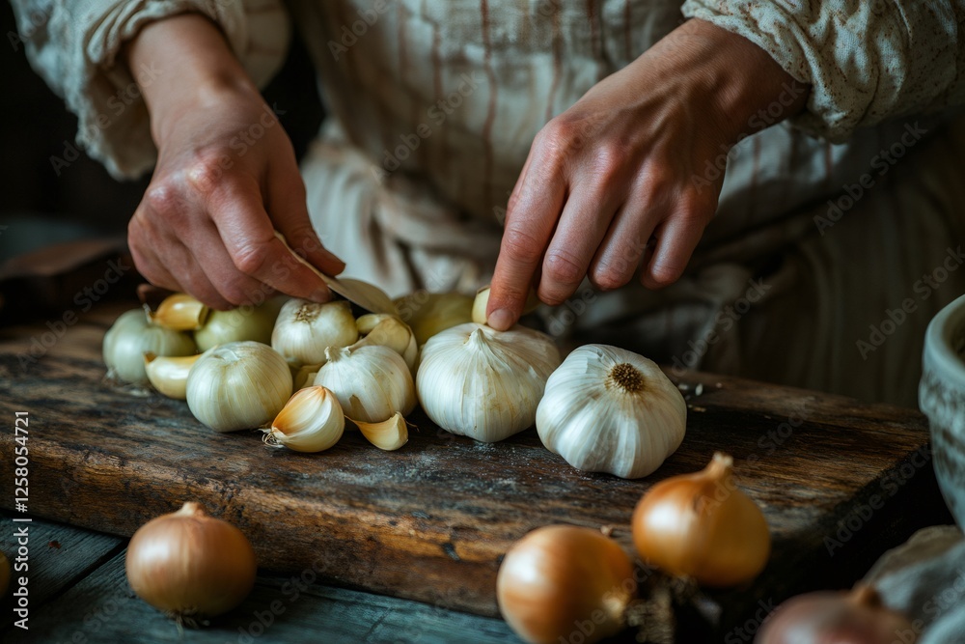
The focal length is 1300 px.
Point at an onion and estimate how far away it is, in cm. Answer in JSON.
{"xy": [703, 527], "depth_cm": 45.9}
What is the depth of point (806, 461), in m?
0.556
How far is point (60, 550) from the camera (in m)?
0.554
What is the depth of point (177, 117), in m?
0.656
